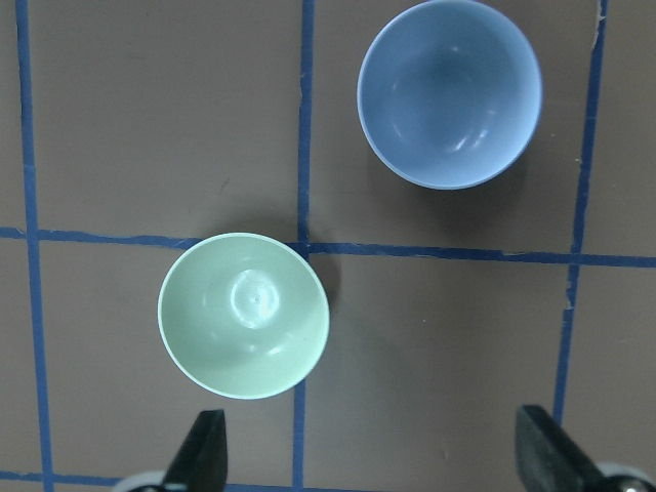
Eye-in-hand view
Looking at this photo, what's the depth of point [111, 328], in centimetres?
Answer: 43.4 centimetres
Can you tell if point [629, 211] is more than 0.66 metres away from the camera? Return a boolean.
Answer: false
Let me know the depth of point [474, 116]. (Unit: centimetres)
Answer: 39.0 centimetres
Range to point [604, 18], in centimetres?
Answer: 39.0 centimetres
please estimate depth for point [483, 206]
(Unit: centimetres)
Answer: 41.4 centimetres
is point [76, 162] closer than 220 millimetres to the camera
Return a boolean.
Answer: false
